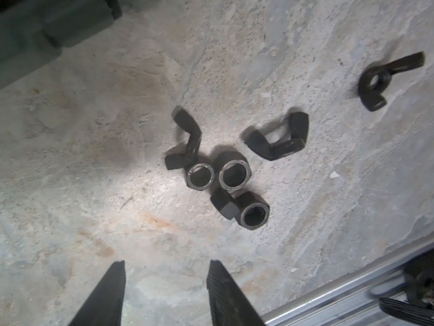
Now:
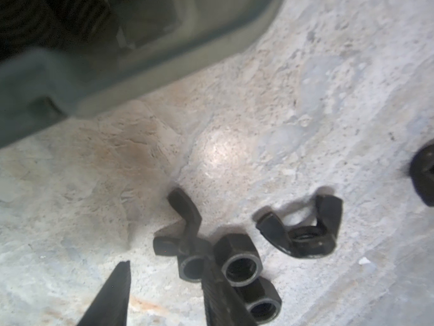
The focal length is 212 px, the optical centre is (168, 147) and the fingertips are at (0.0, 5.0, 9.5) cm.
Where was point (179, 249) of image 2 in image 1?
[185, 159]
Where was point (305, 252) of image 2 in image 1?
[281, 152]
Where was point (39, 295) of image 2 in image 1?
[74, 215]
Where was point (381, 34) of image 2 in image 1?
out of view
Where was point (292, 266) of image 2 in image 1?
[276, 181]
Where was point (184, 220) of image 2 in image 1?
[188, 135]
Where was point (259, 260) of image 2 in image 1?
[248, 166]
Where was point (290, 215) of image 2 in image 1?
[270, 133]
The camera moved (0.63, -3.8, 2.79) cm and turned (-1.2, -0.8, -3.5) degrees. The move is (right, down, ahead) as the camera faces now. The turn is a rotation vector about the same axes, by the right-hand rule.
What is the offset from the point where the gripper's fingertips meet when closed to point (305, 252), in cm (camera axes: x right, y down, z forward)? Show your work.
In image 1: (281, 152)
Lens distortion: small
Without the rotation = (281, 152) rotated by (1.2, 0.8, 3.5) degrees = (284, 155)
Disparity in y = 155 − 252 = -97 px
Pixels from centre = 155 − 147 = 8 px
Depth = (focal length × move down − pixels from centre × move ahead) ÷ disparity = (212 × (-3.8) − 8 × 2.79) ÷ (-97) = (-805.6 − 22.32) ÷ (-97) = -827.92 ÷ (-97) = 8.5 cm
Right of the camera ≈ 5.5 cm
Down from the camera ≈ 4.0 cm
From the fingertips = (right, down, depth) − fingertips = (5.5, 4.0, 8.5) − (0.0, 5.0, 9.5) = (5.5, -1.0, -1.0) cm
If I closed now, would that point be between the fingertips? no
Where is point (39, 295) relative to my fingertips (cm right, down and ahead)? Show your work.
In image 1: (74, 215)
Lens distortion: small
Without the rotation = (74, 215) rotated by (1.2, 0.8, 3.5) degrees = (74, 204)
Disparity in y = 204 − 295 = -91 px
Pixels from centre = 204 − 147 = 57 px
Depth = (focal length × move down − pixels from centre × move ahead) ÷ disparity = (212 × (-3.8) − 57 × 2.79) ÷ (-91) = (-805.6 − 159.03) ÷ (-91) = -964.63 ÷ (-91) = 10.6 cm
Right of the camera ≈ -6.5 cm
Down from the camera ≈ 6.9 cm
From the fingertips = (right, down, depth) − fingertips = (-6.5, 6.9, 10.6) − (0.0, 5.0, 9.5) = (-6.5, 1.9, 1.1) cm
If I closed now, would that point be between the fingertips? no
